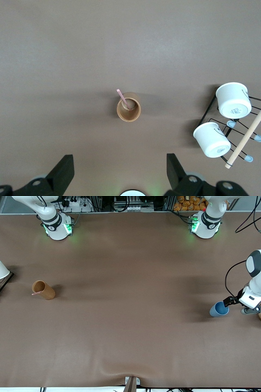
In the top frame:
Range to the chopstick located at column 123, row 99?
Somewhere near 520 mm.
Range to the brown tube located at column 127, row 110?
Somewhere near 611 mm.
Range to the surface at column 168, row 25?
Somewhere near 576 mm.
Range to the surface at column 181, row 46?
Somewhere near 590 mm.
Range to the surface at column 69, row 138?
Somewhere near 677 mm.
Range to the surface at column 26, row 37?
Somewhere near 595 mm.
